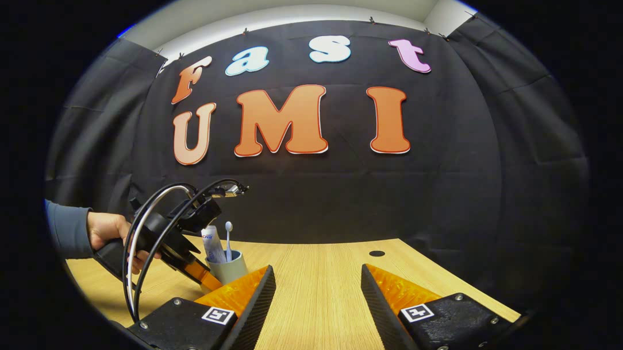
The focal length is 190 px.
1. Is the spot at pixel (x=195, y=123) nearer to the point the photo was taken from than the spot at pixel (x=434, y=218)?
Nope.
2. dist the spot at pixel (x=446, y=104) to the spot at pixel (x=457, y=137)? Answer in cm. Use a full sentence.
The vector from the spot at pixel (x=446, y=104) to the spot at pixel (x=457, y=137) has a length of 18.2 cm.
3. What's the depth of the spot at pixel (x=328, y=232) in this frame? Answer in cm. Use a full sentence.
The estimated depth of the spot at pixel (x=328, y=232) from the camera is 68.3 cm.
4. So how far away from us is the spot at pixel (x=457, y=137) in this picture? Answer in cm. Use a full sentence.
In camera coordinates, the spot at pixel (x=457, y=137) has a depth of 59.6 cm.
